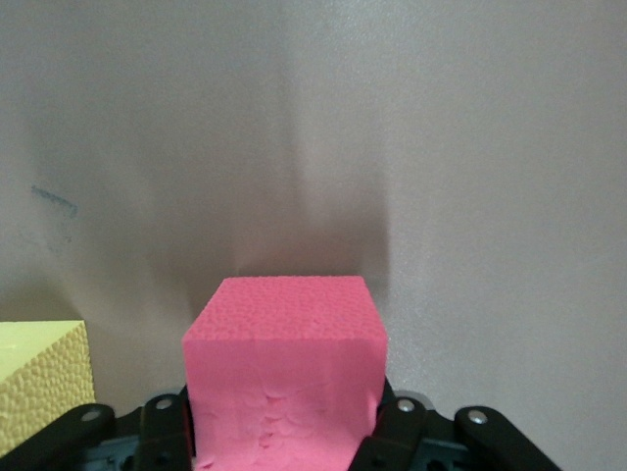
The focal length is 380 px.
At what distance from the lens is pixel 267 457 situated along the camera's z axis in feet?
0.385

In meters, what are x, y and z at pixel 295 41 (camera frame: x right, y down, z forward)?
(-0.009, -0.080, 0.152)

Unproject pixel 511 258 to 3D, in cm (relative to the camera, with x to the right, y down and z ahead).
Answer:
(8.9, 0.9, 17.3)

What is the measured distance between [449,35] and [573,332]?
0.486 ft

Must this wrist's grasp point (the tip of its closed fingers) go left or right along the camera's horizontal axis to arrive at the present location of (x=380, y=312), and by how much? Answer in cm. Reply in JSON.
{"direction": "right", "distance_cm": 4.0}

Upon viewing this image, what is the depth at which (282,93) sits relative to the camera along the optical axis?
15.6 cm

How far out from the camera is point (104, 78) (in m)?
0.152

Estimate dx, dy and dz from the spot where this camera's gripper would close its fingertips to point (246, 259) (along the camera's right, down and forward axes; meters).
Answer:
(-0.021, -0.053, 0.005)

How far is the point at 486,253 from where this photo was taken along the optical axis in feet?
0.565

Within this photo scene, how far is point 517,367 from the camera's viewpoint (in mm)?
184

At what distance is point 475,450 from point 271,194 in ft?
0.382

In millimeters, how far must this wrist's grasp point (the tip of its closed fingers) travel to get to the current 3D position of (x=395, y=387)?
53

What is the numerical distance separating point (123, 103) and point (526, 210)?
0.587ft

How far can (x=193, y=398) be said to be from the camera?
117 mm

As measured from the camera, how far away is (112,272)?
16.8 cm

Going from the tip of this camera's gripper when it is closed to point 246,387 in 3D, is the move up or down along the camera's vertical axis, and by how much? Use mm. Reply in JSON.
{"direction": "up", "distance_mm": 19}

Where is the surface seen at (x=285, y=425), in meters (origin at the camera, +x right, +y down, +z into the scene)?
(-0.009, 0.056, 0.114)

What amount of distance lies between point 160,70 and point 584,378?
24.1 centimetres

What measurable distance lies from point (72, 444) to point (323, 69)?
150 mm

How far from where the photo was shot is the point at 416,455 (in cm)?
9.7

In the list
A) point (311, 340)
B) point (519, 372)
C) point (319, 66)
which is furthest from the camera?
point (519, 372)

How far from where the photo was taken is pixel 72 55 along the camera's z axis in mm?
150

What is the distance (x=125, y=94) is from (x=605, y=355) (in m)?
0.250

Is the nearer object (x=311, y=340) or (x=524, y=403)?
(x=311, y=340)

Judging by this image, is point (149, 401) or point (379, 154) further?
point (379, 154)

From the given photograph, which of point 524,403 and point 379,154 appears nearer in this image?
point 379,154

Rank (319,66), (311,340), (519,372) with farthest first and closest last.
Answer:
(519,372) → (319,66) → (311,340)
